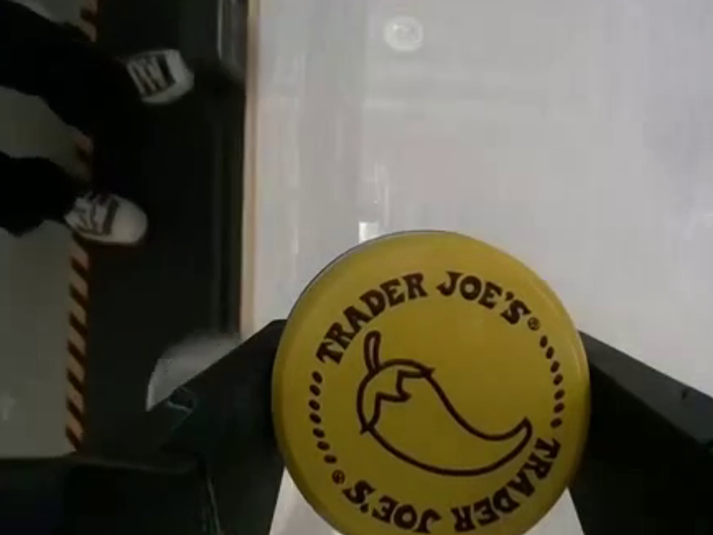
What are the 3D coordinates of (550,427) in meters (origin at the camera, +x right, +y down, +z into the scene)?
(0.028, 0.023, 0.077)

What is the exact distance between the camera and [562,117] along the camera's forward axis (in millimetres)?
341

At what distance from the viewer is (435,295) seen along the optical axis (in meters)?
0.078

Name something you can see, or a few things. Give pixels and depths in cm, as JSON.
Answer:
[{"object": "yellow-lidded jar", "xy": [427, 395], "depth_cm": 7.7}]

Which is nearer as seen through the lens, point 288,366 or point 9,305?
point 288,366

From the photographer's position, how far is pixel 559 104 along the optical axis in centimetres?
34.1

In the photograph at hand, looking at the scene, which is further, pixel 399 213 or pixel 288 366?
pixel 399 213

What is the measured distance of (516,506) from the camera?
77mm

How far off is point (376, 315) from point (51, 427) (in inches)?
54.39

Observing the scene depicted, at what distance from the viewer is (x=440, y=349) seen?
77 millimetres

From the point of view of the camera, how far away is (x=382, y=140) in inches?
13.77

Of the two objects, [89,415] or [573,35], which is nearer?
[573,35]

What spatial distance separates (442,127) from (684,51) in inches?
6.48

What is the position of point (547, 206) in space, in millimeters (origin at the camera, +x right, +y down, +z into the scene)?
(124, -40, 343)

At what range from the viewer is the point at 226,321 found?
359 mm

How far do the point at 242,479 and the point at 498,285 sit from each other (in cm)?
4.4

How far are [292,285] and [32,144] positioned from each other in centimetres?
115.7

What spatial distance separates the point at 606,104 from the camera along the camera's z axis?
1.112ft
